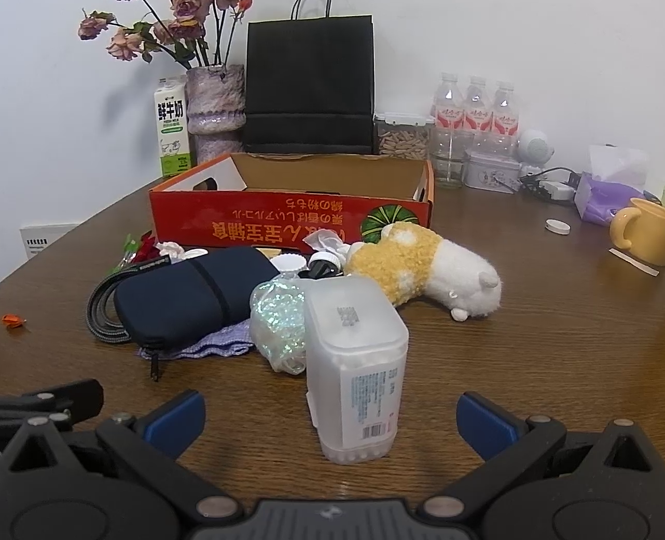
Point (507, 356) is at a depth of 27.8 cm.
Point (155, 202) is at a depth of 43.8 cm.
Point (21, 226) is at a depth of 110.5 cm.
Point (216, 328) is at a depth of 28.8 cm.
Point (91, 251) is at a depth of 46.6 cm.
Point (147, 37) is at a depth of 64.9 cm.
